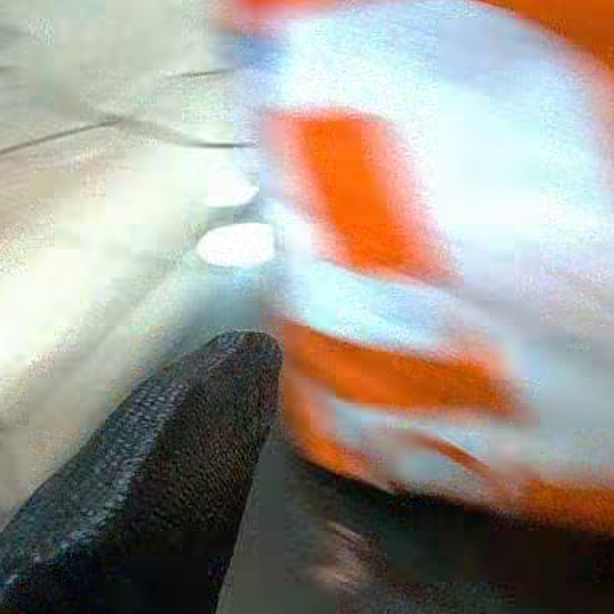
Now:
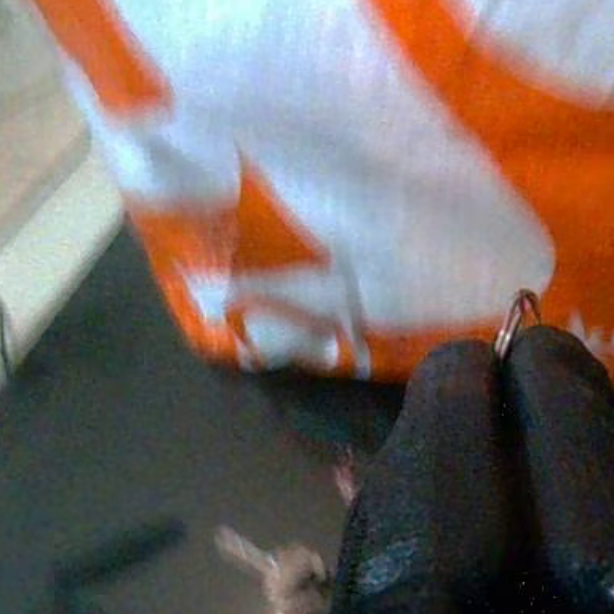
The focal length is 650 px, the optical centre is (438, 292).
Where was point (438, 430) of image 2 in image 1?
on the gripper
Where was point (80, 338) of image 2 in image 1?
hidden
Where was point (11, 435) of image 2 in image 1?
hidden
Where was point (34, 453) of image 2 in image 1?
hidden
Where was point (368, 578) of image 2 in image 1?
on the gripper
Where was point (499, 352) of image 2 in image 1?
on the gripper
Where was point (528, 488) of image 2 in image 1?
on the gripper
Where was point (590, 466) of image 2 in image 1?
on the gripper
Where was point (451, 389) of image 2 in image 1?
on the gripper
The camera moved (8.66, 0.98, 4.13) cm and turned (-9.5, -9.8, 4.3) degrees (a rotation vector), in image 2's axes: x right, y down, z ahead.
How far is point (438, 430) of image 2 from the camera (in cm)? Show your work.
Match in image 1: it moves with the camera, so can't triangulate
Estimated depth ≈ 6.8 cm
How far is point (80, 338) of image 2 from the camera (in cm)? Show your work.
Match in image 1: hidden, so can't triangulate
Estimated depth ≈ 32.4 cm
